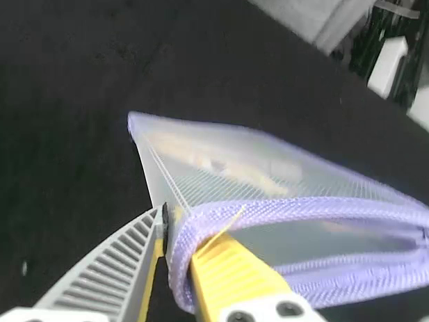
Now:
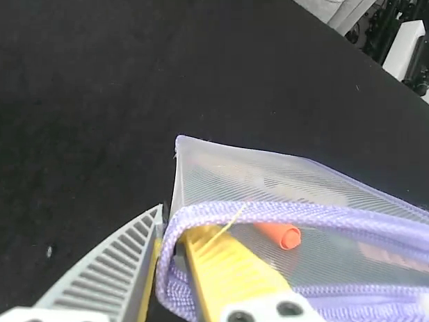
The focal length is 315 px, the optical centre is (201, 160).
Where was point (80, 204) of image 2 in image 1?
[58, 217]
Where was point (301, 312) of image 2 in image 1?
on the gripper
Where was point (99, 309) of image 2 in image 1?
on the gripper
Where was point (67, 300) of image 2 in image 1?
on the gripper
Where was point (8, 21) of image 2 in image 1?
out of view
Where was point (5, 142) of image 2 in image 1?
out of view
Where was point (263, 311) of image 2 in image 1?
on the gripper
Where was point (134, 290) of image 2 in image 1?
on the gripper
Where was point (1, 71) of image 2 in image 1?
out of view
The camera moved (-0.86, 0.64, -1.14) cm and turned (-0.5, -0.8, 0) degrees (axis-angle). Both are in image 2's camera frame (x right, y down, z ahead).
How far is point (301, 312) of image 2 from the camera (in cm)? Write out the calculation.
Match in image 1: it moves with the camera, so can't triangulate
Depth ≈ 7.5 cm
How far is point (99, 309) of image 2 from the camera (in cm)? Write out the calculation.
Match in image 1: it moves with the camera, so can't triangulate
Depth ≈ 7.8 cm
